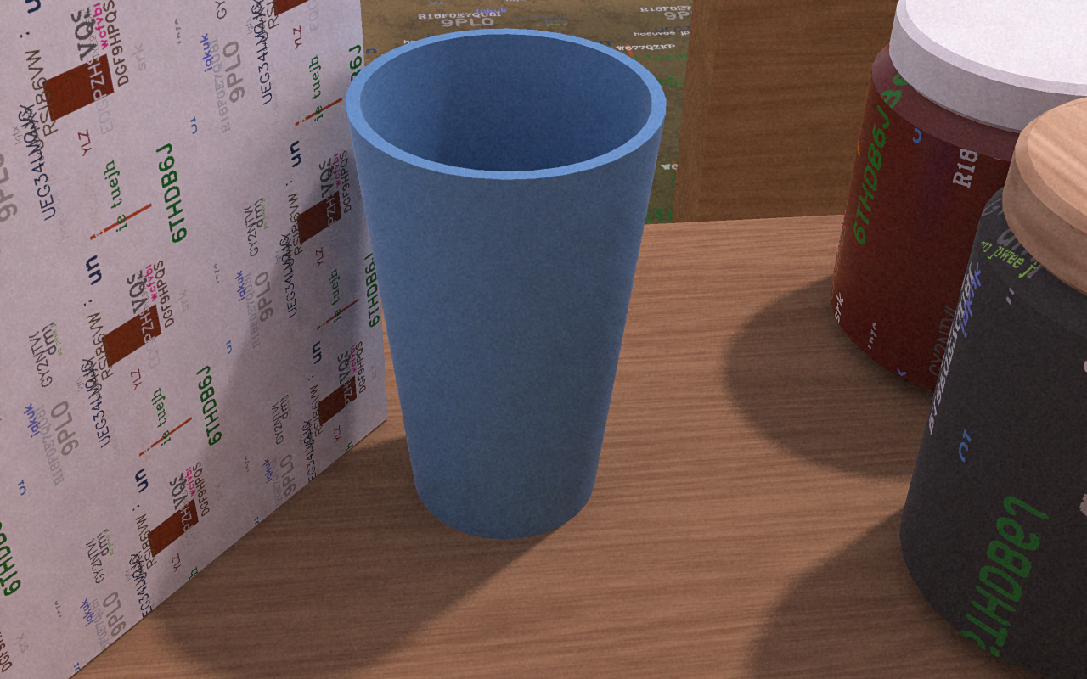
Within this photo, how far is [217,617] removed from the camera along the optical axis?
308mm

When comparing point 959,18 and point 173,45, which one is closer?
point 173,45

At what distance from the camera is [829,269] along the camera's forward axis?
42.6cm

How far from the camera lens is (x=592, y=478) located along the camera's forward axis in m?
0.336

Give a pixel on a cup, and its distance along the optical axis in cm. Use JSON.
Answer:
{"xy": [505, 258], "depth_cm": 26.8}

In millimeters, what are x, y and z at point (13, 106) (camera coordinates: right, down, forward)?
(-90, -40, 225)

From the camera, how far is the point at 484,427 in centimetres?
30.2

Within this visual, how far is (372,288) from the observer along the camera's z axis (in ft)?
1.096

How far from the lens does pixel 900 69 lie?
1.127 feet

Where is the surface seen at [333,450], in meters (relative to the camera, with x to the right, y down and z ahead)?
(-0.055, 0.029, 0.347)

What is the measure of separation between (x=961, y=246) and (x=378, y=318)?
15.2cm

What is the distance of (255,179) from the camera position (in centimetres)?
28.3

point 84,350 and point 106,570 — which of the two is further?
point 106,570

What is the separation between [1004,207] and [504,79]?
116 mm

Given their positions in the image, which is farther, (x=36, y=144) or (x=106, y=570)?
(x=106, y=570)

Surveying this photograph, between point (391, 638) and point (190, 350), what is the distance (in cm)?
8.0

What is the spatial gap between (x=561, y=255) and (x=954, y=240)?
0.412 ft

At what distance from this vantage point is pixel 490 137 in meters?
0.319
